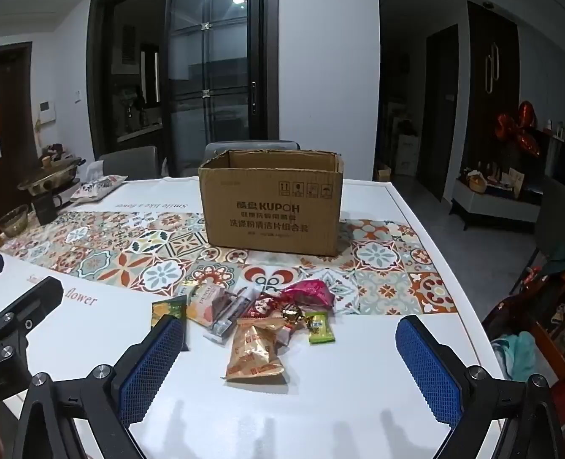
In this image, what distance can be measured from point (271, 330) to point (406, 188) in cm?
316.1

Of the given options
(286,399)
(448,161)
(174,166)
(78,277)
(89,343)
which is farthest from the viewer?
(448,161)

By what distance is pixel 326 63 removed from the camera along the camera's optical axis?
1278mm

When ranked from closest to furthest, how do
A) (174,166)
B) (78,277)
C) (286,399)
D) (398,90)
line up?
(286,399), (78,277), (174,166), (398,90)

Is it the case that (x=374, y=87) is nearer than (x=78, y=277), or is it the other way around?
(x=78, y=277)

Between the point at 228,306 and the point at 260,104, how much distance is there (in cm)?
150.3

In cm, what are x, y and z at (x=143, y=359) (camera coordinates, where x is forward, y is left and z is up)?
(7.3, 4.9, -4.4)

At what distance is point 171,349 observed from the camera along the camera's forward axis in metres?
0.095

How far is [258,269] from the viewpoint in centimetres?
42.0

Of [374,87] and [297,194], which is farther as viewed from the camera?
[374,87]

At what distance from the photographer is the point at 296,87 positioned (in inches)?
54.18

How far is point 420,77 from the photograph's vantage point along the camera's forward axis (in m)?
2.848

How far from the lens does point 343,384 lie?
236 millimetres

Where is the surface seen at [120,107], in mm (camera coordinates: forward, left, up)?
(2451, 1956, 1486)

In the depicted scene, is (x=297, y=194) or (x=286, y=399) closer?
(x=286, y=399)

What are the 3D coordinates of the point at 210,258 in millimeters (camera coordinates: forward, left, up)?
(447, 128, -51)

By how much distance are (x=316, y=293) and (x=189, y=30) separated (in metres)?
1.903

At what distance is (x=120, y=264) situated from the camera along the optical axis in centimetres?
43.1

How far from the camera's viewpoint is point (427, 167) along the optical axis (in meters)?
2.986

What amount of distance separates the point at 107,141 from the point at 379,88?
2132mm

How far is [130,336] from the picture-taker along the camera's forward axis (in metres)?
0.287

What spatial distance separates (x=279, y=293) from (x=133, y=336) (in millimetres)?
212

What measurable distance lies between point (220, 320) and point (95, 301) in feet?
0.782
